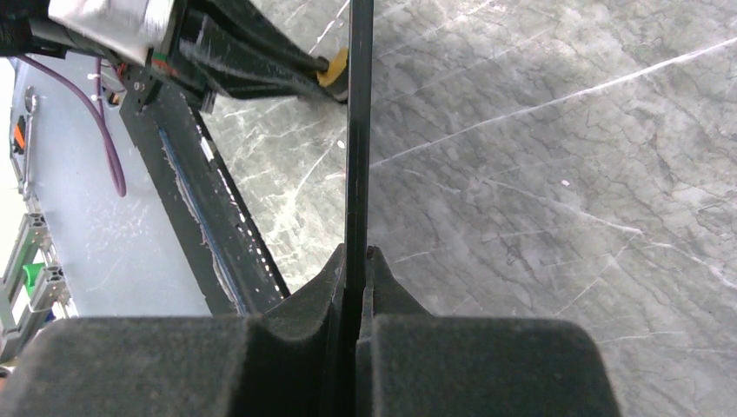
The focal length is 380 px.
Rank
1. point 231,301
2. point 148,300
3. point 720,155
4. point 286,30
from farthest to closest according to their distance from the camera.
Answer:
point 148,300, point 231,301, point 286,30, point 720,155

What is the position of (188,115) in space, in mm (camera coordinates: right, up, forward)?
(-215, 104, 430)

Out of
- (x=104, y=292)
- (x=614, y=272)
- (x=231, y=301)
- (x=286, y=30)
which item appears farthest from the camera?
(x=104, y=292)

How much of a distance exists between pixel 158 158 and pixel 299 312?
469 mm

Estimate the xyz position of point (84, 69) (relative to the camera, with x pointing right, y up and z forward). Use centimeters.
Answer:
(-44.3, 21.0, 56.9)

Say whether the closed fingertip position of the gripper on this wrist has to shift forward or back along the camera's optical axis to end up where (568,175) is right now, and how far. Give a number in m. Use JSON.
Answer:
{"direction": "forward", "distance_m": 0.073}

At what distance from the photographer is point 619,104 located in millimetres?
206

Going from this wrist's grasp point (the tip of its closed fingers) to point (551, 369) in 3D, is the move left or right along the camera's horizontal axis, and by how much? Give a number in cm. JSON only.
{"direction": "right", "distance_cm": 2.0}

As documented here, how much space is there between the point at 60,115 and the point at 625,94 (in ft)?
2.677

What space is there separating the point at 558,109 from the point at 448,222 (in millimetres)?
100

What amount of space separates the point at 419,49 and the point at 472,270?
0.525 feet

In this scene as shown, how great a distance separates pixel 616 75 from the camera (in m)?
0.205

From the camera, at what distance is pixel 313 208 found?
1.101ft

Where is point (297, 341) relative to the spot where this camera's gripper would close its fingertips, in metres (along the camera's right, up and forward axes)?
(-0.003, 0.004, -0.107)

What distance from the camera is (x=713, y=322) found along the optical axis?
0.191 metres

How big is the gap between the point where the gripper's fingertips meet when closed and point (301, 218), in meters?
0.205

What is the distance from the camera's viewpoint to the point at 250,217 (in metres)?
0.387

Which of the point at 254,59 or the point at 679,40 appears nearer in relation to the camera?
the point at 679,40

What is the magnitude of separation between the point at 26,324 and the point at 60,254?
223 mm

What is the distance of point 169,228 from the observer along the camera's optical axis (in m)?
0.467

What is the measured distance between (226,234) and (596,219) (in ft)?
1.133

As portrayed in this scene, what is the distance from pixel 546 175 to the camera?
229 millimetres

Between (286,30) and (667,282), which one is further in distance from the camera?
(286,30)

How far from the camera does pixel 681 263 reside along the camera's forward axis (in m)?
0.196

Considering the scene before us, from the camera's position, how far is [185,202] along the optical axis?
43.9 cm

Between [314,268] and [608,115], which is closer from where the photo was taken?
[608,115]

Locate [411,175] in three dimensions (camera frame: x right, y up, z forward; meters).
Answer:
(0.027, 0.023, 0.279)
